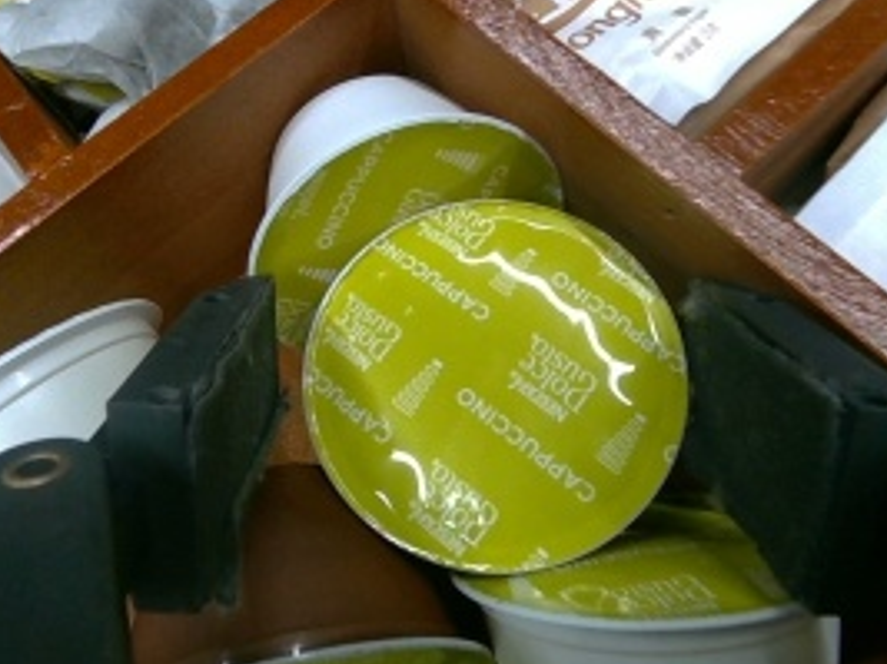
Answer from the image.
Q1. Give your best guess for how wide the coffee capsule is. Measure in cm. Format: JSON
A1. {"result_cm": 4.5}

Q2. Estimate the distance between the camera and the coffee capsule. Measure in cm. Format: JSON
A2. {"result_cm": 8.2}

